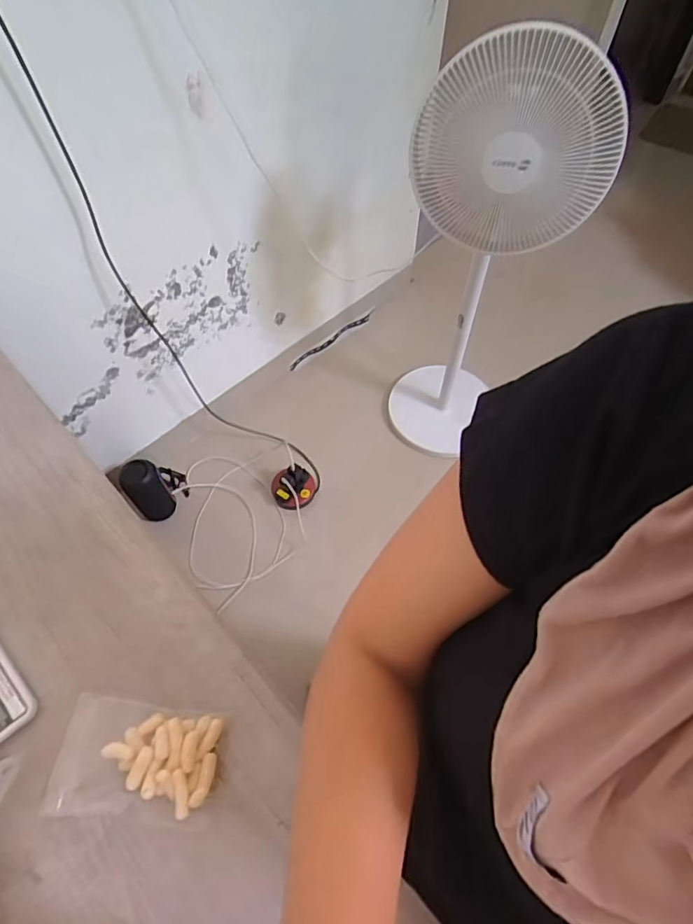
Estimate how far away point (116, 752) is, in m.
0.473
